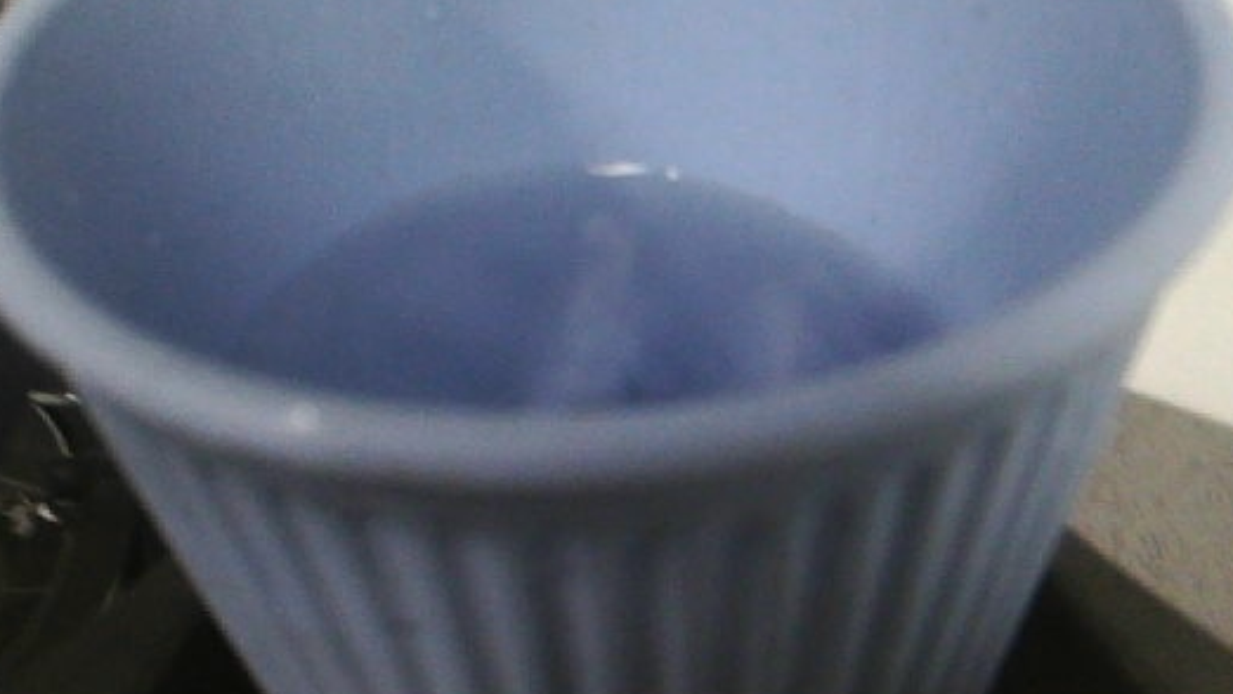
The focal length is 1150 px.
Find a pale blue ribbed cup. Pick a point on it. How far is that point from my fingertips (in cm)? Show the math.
Where the fingertips would meet: pixel (641, 565), depth ≈ 11.7 cm
Pale blue ribbed cup: pixel (723, 617), depth ≈ 6.0 cm
Forward = object depth - fingertip depth = 6.0 - 11.7 = -5.7 cm
Right of the fingertips ≈ 0.4 cm
Down from the fingertips ≈ -1.3 cm
Straight-line distance = √(forward² + right² + down²) = √((-5.7)² + 0.4² + (-1.3)²) = 5.9 cm
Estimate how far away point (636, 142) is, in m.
0.13
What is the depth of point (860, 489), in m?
0.06
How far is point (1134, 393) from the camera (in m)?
0.41
